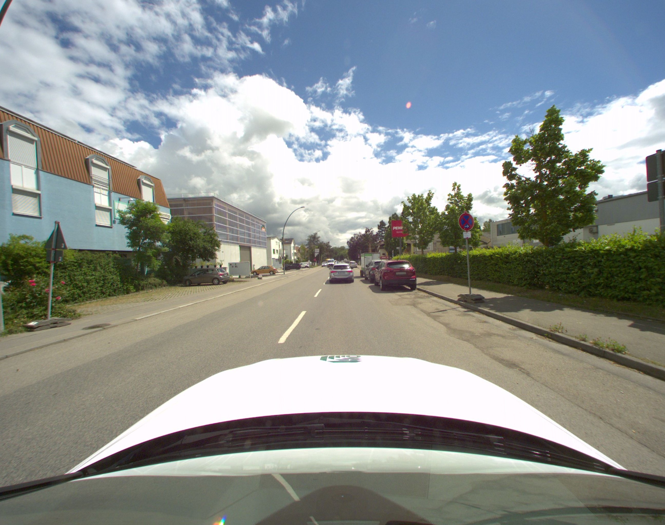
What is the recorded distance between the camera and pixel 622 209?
36903 millimetres

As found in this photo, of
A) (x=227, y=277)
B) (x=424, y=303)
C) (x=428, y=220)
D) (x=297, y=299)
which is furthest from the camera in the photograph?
(x=227, y=277)

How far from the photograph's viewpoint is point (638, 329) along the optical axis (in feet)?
15.0

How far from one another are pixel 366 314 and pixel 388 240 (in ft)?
116

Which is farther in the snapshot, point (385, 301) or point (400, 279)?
point (400, 279)

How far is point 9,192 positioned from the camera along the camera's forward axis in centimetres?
1401

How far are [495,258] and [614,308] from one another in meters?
5.08

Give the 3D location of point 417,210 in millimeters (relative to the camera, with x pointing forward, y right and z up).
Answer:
(22017, 7061, 4443)

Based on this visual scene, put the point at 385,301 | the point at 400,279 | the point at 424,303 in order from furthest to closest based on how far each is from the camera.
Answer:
the point at 400,279 > the point at 385,301 > the point at 424,303

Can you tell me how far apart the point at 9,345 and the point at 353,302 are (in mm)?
8825

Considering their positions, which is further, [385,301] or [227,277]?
[227,277]

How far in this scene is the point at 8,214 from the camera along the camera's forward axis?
45.9 feet

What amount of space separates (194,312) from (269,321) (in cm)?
404

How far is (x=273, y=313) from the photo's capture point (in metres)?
7.83

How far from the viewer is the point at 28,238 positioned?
42.6 feet

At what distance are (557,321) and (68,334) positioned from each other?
38.0ft

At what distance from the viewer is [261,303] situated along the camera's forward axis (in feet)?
33.0

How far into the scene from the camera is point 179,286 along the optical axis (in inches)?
872

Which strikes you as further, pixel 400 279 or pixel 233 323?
pixel 400 279

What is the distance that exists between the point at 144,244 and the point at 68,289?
12516mm

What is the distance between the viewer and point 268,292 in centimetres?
1426

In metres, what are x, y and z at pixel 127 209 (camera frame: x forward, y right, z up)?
(21.85, -18.43, 4.45)

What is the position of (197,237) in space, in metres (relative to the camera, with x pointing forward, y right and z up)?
(23.68, -13.29, 2.22)
